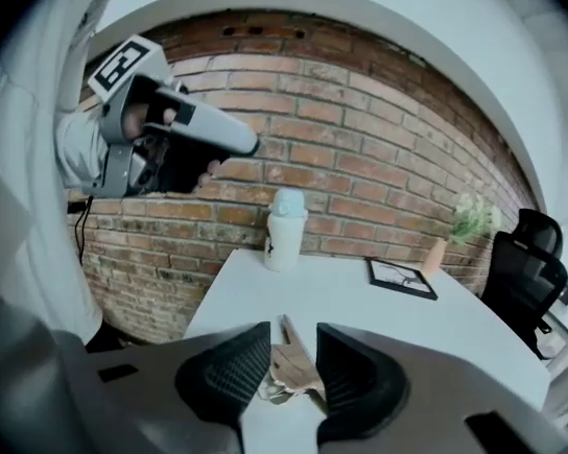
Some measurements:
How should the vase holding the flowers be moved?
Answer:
Grip its body gently and keep it upright.
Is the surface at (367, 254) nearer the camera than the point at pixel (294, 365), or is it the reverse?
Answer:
point at pixel (294, 365)
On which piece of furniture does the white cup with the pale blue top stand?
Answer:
Table
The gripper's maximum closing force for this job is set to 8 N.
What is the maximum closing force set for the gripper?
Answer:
8 N
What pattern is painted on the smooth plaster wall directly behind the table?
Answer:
The wall is brick, not plaster.
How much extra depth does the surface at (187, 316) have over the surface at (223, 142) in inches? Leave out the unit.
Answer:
16.4
